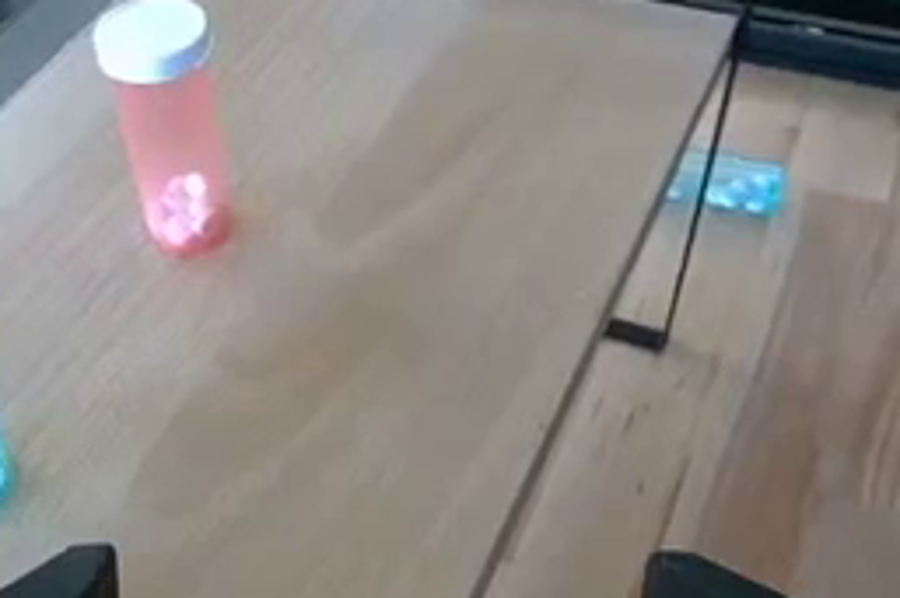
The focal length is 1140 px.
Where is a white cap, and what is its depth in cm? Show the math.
Pixel: (155, 33)
Opposite edges: (92, 40), (208, 40)
Span in the image = 208 − 92 = 116 px
Physical span ≈ 2.7 cm
Depth = focal length × physical span ÷ span in the image = 1140 × 2.7 ÷ 116 = 26.5 cm
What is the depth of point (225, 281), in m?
0.29
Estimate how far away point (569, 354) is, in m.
0.27
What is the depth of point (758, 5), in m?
0.60
